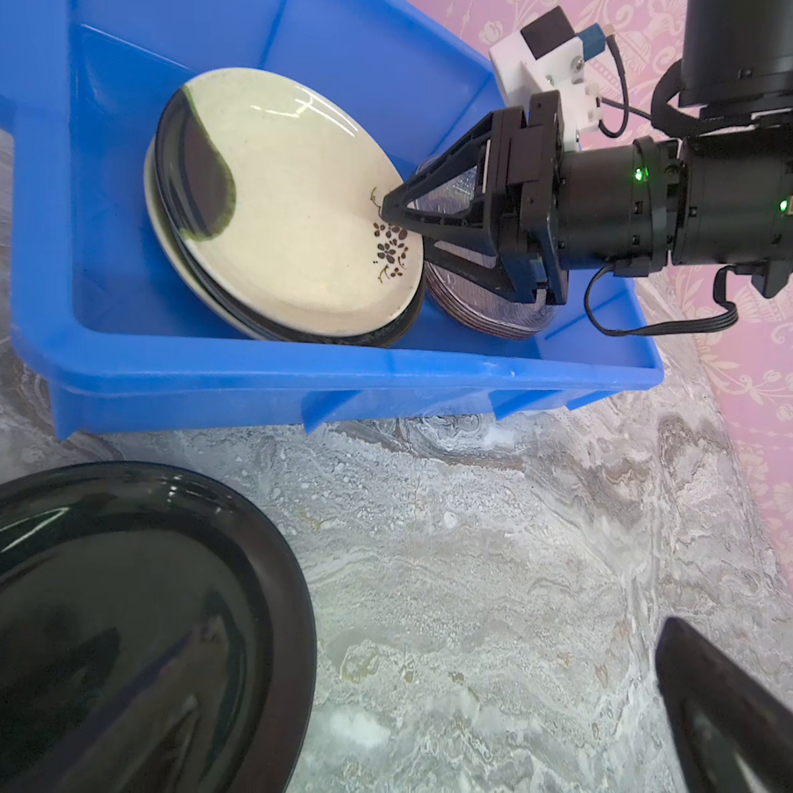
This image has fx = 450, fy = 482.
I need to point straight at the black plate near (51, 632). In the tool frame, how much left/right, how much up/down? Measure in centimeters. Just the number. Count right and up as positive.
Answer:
-13.4, -5.0
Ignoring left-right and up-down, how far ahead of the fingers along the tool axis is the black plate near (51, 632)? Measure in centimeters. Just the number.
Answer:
3.8
